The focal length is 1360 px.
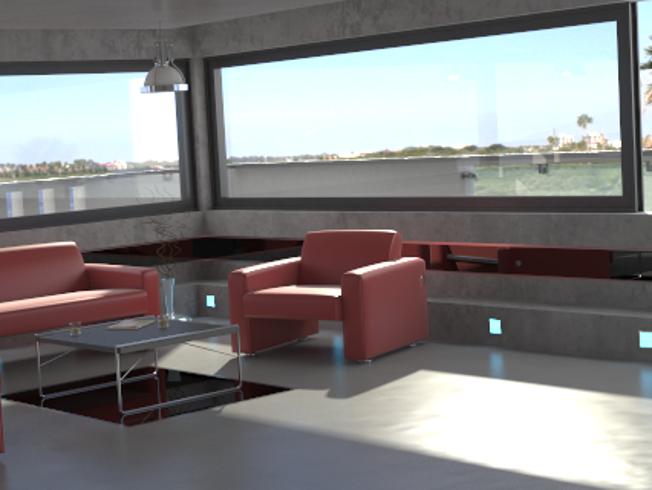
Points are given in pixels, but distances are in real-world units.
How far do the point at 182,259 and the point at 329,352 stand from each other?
3.12 meters

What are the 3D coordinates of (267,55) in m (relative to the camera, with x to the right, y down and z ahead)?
(-0.55, -1.75, 12.62)

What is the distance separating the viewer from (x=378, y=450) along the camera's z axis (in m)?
7.25

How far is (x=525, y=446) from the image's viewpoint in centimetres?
724

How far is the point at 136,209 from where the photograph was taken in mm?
12823

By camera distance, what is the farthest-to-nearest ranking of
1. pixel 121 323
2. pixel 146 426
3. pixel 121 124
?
pixel 121 124
pixel 121 323
pixel 146 426

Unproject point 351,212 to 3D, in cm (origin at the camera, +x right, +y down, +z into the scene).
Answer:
(21, -28, 1189)

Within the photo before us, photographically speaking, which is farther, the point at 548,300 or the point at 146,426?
the point at 548,300

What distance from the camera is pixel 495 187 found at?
1099 centimetres

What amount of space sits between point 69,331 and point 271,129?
411 centimetres

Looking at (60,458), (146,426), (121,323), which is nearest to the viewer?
(60,458)

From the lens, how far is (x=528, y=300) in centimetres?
1059

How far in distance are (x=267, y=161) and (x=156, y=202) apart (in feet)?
3.78

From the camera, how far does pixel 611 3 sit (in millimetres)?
10007

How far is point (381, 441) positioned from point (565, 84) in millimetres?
4023

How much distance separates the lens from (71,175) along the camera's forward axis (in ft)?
40.5

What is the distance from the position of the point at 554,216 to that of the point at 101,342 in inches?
144

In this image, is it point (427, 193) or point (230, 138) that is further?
point (230, 138)

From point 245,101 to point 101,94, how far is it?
1386mm

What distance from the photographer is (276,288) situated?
10355 millimetres

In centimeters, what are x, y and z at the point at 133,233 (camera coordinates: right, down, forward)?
(-181, -11, 1269)

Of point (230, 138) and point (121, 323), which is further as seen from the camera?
point (230, 138)

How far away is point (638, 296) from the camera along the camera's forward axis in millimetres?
9957
